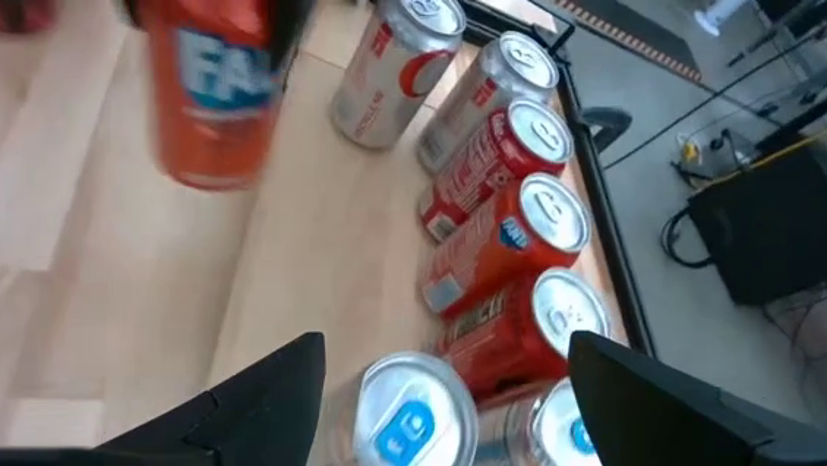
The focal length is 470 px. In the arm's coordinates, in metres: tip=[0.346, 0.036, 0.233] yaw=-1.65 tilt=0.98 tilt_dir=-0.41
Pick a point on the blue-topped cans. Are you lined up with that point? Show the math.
Blue-topped cans: at (409, 428)
Spot straight below the gripper: (351, 414)
Error right in the picture ≈ 0.021 m
Error up in the picture ≈ -0.002 m
Picture right, in the arm's axes = (cos(yaw), sin(yaw)) = (cos(-1.65), sin(-1.65)) = (-0.079, -0.997)
Picture up, in the arm's axes = (-sin(yaw), cos(yaw)) = (0.997, -0.079)
Move = error right · picture right + error up · picture up = 0.021 · (-0.079, -0.997) + (-0.002) · (0.997, -0.079) = (-0.004, -0.021) m
New position = tip + move = (0.346, 0.036) + (-0.004, -0.021) = (0.342, 0.015) m
Distance to move = √((-0.004)² + (-0.021)²) = 0.021 m
Lined up (within 0.02 m)? 0.021 ≥ 0.02, so no
